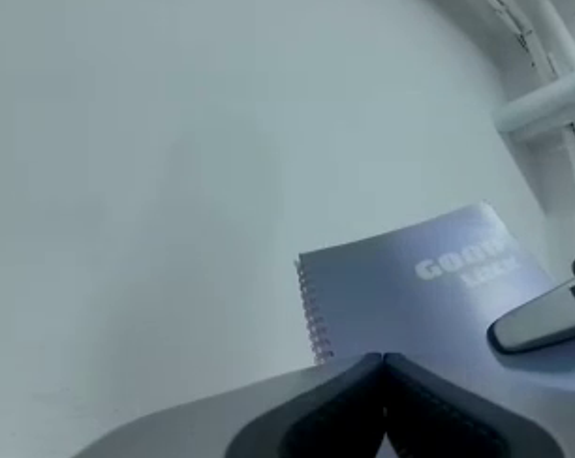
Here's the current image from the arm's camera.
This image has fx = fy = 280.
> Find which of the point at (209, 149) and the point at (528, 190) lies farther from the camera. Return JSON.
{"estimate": "point at (528, 190)"}
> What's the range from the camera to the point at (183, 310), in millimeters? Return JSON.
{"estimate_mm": 476}
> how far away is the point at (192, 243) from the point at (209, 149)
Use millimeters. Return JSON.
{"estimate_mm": 181}
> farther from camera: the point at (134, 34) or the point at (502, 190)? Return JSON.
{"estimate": "point at (502, 190)"}
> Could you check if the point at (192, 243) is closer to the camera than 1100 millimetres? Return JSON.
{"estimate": true}
